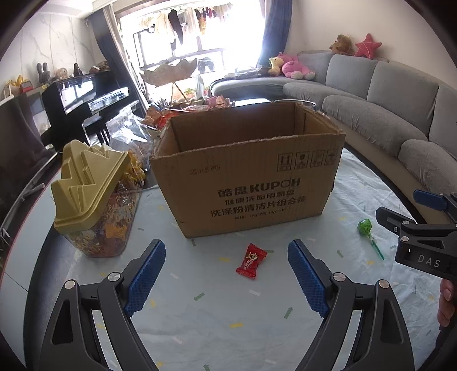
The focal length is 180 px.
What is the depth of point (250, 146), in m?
0.17
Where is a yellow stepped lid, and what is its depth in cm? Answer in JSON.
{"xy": [88, 182], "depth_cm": 22.4}
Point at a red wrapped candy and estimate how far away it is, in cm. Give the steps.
Pixel: (250, 260)
Opposite edges: (244, 276), (259, 247)
Size in pixels = √((259 - 244)² + (276 - 247)²) = 33 px
Physical size ≈ 4.2 cm
Depth = focal length · physical size / size in pixels = 180 · 4.2 / 33 = 22.9 cm
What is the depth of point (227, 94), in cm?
163.3
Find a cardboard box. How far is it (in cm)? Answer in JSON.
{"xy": [248, 182], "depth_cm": 20.1}
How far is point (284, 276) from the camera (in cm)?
20.3
